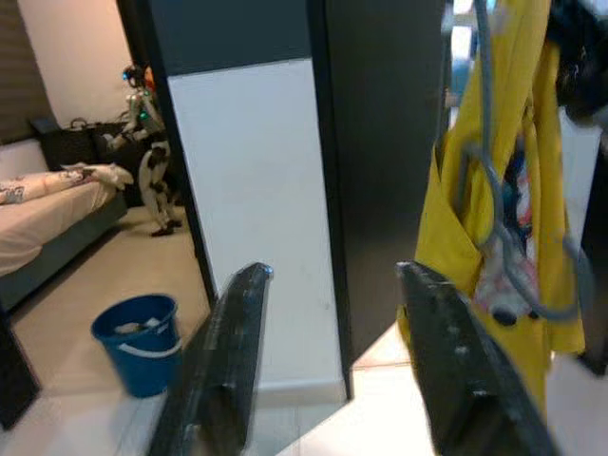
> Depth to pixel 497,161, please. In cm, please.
About 33.7 cm from the camera.
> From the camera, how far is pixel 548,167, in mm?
That's 352 mm.
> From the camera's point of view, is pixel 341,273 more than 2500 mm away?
no
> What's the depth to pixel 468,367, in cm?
The camera is 7.1 cm from pixel 468,367.
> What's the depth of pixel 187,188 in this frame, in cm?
Maybe 101.1 cm.
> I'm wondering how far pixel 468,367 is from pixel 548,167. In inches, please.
Just about 13.8 in.
